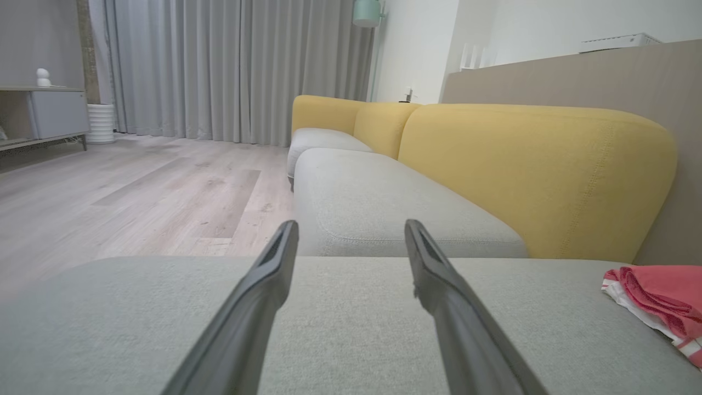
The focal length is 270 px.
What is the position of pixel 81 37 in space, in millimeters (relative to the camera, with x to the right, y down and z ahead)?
(-2292, -1462, 2122)

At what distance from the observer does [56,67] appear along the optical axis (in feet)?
6.909

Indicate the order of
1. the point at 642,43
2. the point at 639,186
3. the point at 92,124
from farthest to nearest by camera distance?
the point at 92,124 → the point at 642,43 → the point at 639,186

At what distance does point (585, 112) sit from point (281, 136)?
3231 mm

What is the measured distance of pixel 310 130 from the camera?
229.2cm

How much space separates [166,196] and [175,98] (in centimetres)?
219.8

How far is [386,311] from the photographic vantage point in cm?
29.2

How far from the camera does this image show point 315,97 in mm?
2776

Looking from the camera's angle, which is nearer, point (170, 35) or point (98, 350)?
point (98, 350)

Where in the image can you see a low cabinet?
[43, 115]

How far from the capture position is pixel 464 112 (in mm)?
1086

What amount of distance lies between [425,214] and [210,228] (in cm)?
97.9

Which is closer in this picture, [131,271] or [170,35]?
[131,271]

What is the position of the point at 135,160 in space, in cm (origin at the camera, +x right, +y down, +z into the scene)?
(-168.1, -38.1, 204.0)

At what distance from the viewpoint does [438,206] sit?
0.731 meters

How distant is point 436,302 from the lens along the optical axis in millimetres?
78

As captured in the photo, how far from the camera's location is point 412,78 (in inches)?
85.22

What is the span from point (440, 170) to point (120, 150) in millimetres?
2687

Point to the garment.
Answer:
(658, 295)
